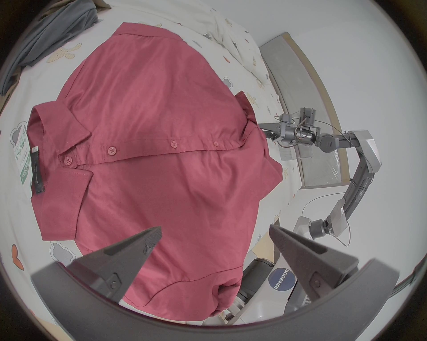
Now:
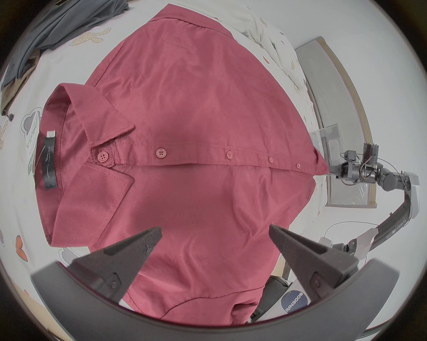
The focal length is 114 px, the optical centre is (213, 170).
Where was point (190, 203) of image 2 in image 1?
[143, 192]
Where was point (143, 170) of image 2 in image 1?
[99, 167]
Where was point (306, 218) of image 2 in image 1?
[279, 201]
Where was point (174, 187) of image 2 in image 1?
[127, 179]
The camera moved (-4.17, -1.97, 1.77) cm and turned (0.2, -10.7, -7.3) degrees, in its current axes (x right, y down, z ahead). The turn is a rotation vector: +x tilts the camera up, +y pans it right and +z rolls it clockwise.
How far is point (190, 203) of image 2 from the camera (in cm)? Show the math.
Same point in image 1: (143, 192)
Lens distortion: too large to triangulate
Depth ≈ 13.2 cm
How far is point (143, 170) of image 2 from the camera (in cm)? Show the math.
Same point in image 1: (99, 167)
Lens distortion: too large to triangulate
Depth ≈ 11.3 cm
